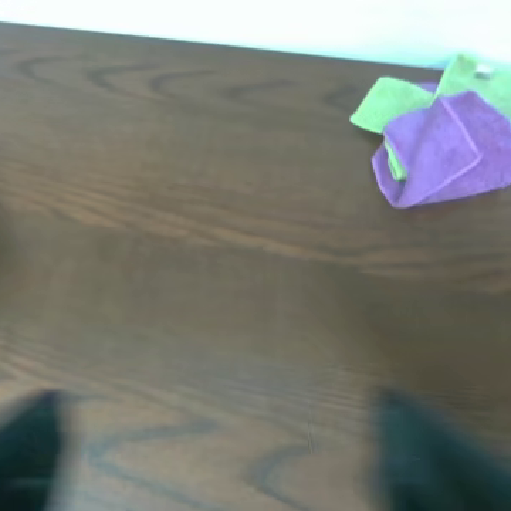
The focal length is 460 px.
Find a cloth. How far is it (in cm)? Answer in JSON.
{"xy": [449, 139], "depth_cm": 50.1}
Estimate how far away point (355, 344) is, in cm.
43.2
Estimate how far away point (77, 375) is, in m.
0.427
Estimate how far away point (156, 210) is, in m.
0.523
